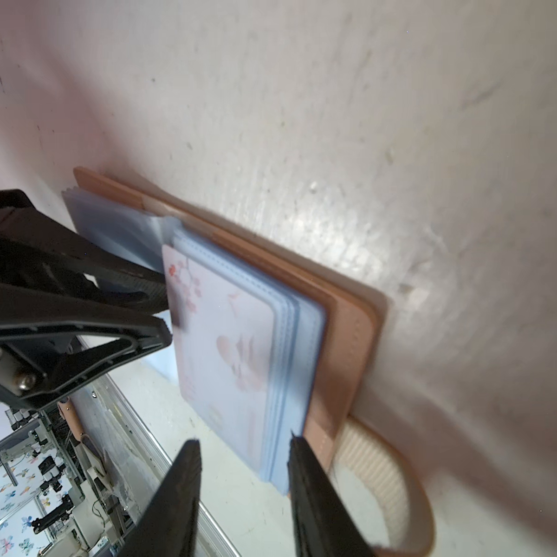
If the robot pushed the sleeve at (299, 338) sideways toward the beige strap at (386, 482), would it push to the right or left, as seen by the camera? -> Right
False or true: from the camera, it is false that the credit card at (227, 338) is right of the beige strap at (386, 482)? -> True
